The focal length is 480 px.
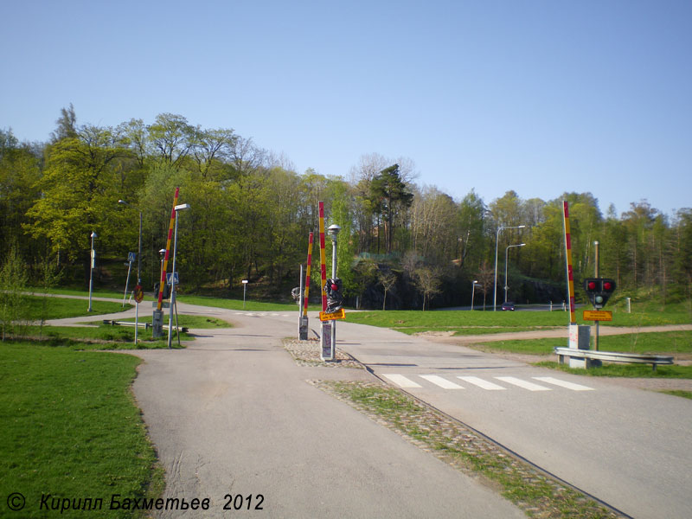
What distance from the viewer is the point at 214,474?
5.48m

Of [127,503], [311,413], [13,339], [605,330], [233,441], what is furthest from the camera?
[605,330]

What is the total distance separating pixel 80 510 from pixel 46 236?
5203 centimetres

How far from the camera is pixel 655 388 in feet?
39.3

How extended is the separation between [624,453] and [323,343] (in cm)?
989

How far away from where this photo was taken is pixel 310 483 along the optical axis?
5.31 metres

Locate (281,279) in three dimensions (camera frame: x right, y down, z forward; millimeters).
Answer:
(-8517, 2687, 63938)

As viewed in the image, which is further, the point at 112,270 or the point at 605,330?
the point at 112,270

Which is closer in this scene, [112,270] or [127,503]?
[127,503]

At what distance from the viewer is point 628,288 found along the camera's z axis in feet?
154

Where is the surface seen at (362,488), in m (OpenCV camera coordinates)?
(0.17, 2.48, 5.23)

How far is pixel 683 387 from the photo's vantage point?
12141 mm

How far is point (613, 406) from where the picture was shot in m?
9.88

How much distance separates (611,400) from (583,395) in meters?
0.62

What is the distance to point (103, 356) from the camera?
1388 cm

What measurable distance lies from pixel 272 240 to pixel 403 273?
17554 millimetres

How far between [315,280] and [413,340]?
3332cm

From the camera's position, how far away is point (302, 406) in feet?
29.8

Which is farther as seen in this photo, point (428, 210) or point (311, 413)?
point (428, 210)

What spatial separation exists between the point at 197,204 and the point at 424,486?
2139 inches

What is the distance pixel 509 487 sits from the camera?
536cm

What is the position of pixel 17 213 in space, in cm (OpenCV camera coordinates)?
(-3569, -503, 5259)

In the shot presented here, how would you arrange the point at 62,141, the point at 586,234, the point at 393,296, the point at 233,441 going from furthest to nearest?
the point at 586,234 > the point at 393,296 > the point at 62,141 > the point at 233,441
